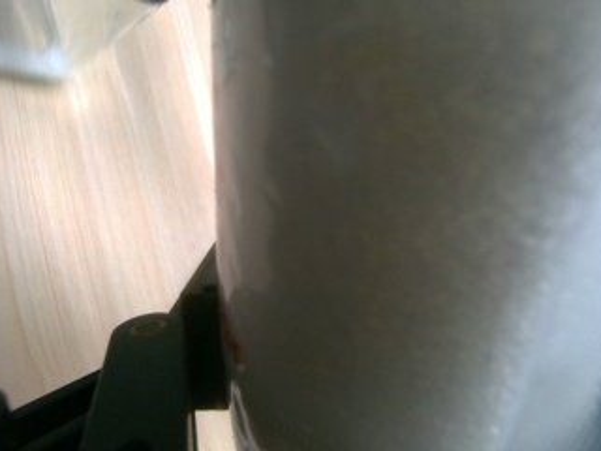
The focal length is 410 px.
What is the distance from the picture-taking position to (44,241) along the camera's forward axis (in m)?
0.156

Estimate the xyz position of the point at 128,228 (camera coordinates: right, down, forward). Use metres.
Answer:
(-0.077, 0.001, 0.188)

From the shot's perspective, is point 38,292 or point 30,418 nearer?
point 30,418

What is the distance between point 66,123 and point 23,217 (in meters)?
0.046

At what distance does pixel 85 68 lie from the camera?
0.620 ft

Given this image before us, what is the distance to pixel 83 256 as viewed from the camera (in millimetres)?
167

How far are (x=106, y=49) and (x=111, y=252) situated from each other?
0.100 meters

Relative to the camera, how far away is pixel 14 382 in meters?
0.137

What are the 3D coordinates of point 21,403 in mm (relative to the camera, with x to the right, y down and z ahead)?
(-91, 58, 137)

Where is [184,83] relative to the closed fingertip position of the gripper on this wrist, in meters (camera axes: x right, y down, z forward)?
(-0.082, -0.090, 0.132)

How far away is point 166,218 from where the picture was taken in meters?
0.207

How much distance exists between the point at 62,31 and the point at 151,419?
192 mm

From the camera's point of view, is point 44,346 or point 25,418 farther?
point 44,346

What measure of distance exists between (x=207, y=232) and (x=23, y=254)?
95 millimetres

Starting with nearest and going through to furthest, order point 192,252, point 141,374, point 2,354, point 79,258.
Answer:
point 141,374
point 2,354
point 79,258
point 192,252

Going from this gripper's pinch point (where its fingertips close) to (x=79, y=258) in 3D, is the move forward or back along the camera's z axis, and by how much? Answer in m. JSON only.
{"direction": "forward", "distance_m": 0.054}

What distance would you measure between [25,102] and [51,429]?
0.143 m

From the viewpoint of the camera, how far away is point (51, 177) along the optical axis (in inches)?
6.45

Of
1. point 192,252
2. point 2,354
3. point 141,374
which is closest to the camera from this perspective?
point 141,374

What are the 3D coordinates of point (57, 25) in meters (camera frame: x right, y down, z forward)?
(-0.106, -0.087, 0.182)

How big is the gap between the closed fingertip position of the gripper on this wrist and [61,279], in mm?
115

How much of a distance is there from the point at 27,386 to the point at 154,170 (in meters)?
0.108

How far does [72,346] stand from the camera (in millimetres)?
155

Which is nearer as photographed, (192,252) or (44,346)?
(44,346)

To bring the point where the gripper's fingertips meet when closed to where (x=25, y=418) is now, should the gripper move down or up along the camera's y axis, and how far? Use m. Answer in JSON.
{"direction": "down", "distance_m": 0.022}

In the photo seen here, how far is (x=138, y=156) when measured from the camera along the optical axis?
201 mm

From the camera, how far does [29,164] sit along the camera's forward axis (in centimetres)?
15.8
